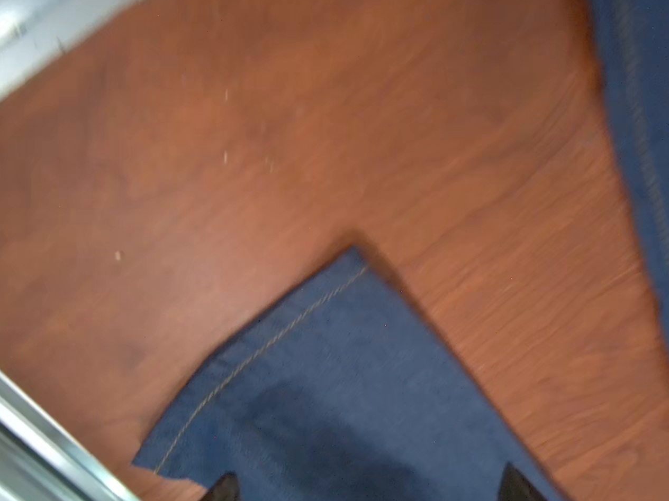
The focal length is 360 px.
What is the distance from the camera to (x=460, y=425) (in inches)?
8.14

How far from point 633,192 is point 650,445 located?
0.575 feet

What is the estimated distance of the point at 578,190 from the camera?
0.189 m

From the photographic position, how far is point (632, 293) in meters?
0.201

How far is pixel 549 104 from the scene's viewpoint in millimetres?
181

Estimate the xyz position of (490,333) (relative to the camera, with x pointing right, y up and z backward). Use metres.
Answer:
(0.093, -0.047, -0.200)

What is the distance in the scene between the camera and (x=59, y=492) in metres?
0.198

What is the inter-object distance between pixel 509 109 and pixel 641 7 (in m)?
0.077

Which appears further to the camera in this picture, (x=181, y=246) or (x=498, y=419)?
(x=498, y=419)

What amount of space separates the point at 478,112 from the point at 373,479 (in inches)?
8.19

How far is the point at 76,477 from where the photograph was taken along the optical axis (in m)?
0.200

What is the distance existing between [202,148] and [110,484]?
17.9 centimetres

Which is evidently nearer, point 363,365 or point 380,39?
point 380,39

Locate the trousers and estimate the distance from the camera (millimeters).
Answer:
[339,382], 199 millimeters

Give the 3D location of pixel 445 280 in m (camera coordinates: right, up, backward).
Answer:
(0.063, -0.016, -0.193)

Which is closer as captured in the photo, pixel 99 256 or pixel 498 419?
pixel 99 256

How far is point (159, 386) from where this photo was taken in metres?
0.194

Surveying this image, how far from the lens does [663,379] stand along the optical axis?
21.4 cm
